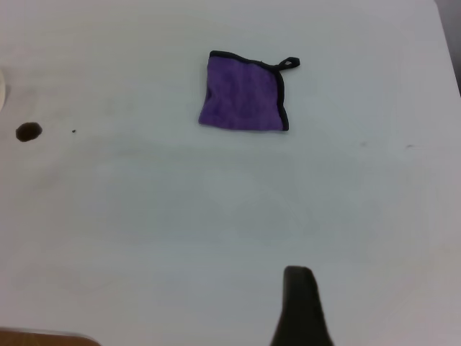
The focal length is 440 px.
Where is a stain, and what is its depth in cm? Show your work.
Location: (27, 131)
Opposite edges: (16, 132), (41, 132)
Apparent size = 41 - 16 = 25 px
Physical size ≈ 3.1 cm
Distance from the camera = focal length × physical size / apparent size = 440 × 3.1 / 25 = 54.6 cm
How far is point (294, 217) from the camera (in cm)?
51.2
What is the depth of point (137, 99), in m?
0.588
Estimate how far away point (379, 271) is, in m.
0.484
